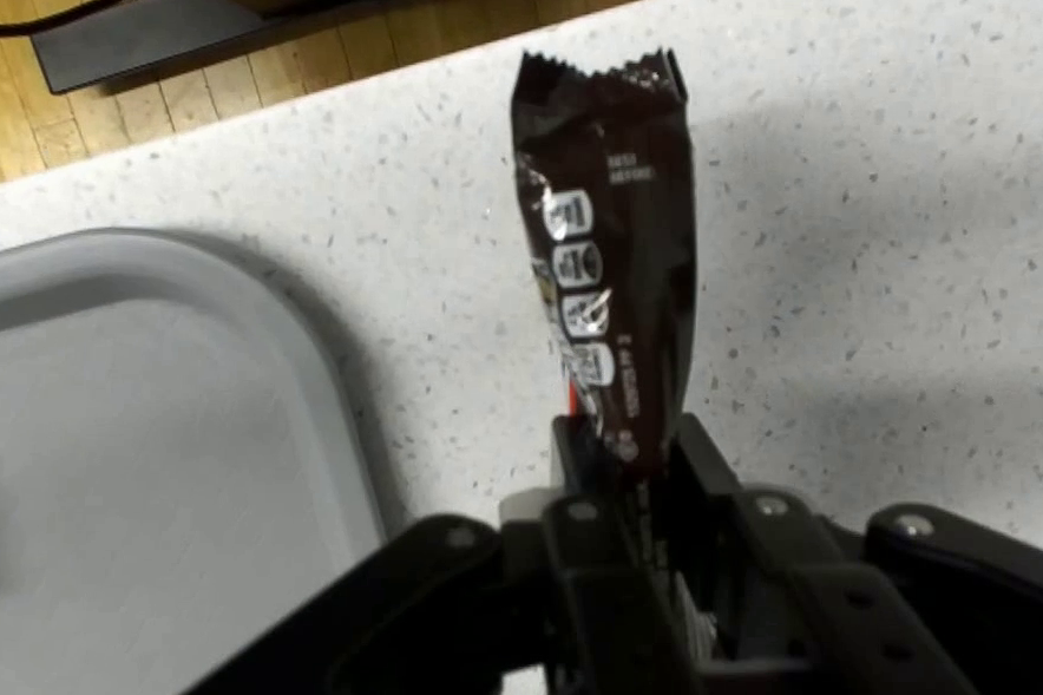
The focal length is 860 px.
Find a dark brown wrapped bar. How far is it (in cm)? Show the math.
Pixel: (611, 235)
Edge pixels: (597, 73), (629, 513)
Span in pixels = √((629 − 597)² + (513 − 73)²) = 441 px
Actual span ≈ 7.2 cm
Distance from the camera = focal length × actual span ÷ span in pixels = 860 × 7.2 ÷ 441 = 14.0 cm
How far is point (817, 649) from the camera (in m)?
0.092
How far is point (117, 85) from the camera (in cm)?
107.6
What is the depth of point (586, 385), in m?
0.141
